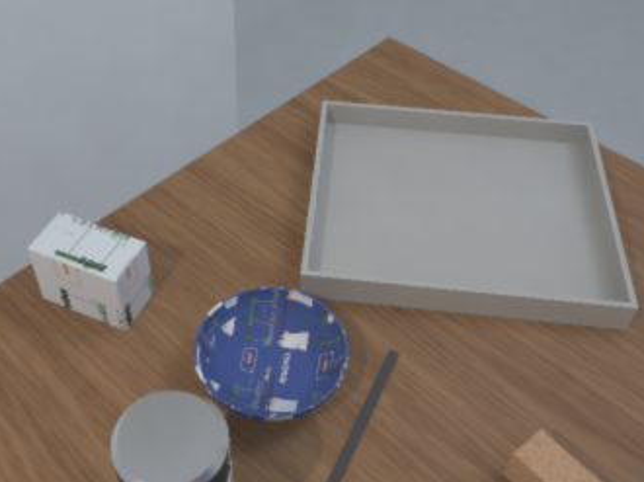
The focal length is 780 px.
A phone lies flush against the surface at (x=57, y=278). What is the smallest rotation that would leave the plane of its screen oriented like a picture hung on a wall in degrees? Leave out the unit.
0

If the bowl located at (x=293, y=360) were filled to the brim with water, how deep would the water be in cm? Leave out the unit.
2.9

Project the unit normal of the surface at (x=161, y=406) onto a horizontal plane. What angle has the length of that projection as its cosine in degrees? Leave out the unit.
89

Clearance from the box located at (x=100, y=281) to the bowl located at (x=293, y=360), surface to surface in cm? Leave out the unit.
6.4

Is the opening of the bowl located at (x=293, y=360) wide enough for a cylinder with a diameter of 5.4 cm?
yes

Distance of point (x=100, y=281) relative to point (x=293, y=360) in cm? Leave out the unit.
16.1

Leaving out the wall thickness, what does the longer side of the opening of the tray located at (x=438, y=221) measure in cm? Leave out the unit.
25.8

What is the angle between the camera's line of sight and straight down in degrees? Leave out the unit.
42

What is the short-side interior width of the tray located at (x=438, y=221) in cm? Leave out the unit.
22.0

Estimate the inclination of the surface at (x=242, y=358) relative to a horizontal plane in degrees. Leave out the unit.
1

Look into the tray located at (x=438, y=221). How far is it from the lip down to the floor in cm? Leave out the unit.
2.4

